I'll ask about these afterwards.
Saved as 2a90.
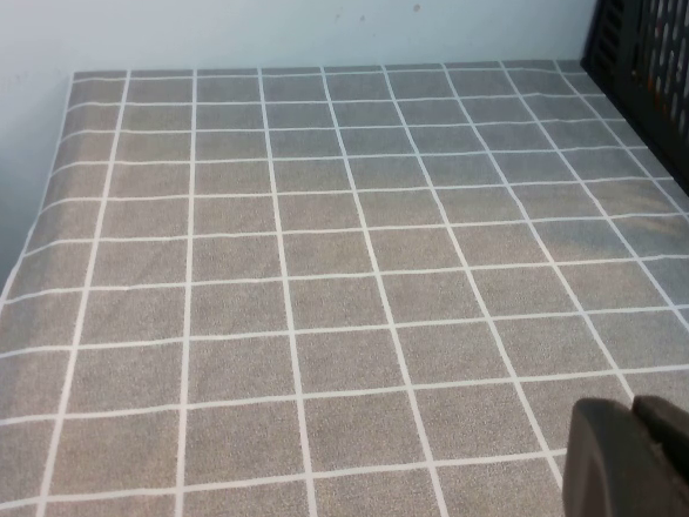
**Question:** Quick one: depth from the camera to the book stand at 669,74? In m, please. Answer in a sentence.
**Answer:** The camera sees the book stand at 669,74 at a depth of 0.486 metres.

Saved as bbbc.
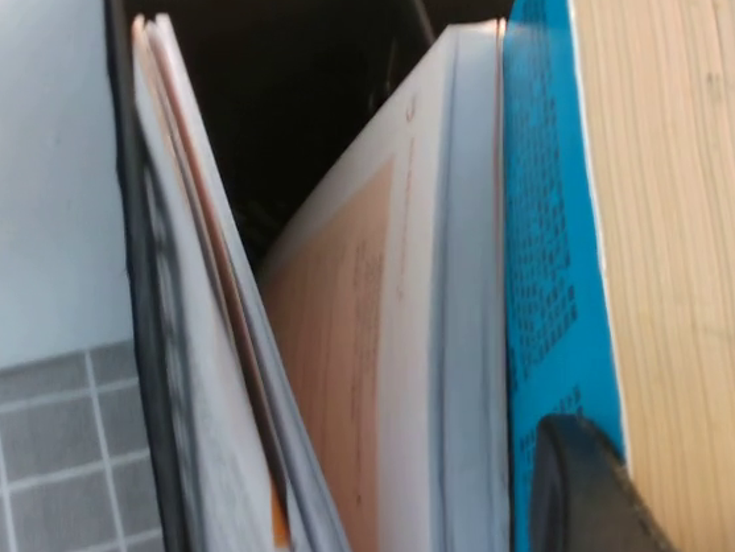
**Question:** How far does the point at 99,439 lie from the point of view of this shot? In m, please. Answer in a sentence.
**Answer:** Measured from the camera, the point at 99,439 is 0.444 metres away.

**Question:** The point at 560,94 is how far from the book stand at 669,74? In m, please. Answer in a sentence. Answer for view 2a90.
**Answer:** A string stretched from the book stand at 669,74 to the point at 560,94 would measure 0.096 metres.

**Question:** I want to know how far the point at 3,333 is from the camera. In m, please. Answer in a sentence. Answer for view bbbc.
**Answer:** Measured from the camera, the point at 3,333 is 0.418 metres away.

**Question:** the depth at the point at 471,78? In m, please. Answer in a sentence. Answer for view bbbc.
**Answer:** Seen from the camera, the point at 471,78 lies at a depth of 0.176 metres.

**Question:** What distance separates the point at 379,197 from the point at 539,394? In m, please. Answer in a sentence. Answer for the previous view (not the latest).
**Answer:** The 3D distance between the point at 379,197 and the point at 539,394 comes to 0.170 metres.

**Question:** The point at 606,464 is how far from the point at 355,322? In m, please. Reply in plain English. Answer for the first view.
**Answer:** Straight-line distance, the point at 355,322 to the point at 606,464: 0.265 metres.

